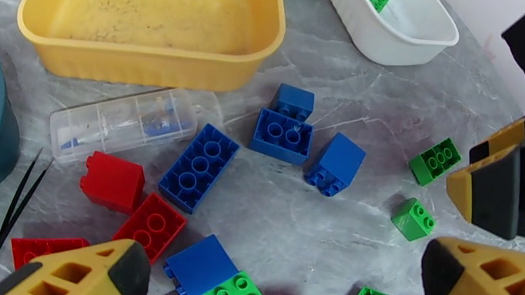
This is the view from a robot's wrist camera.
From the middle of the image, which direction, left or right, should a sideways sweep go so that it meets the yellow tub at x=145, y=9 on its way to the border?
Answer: left
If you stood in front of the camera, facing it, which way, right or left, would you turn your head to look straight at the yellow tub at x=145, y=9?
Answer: right
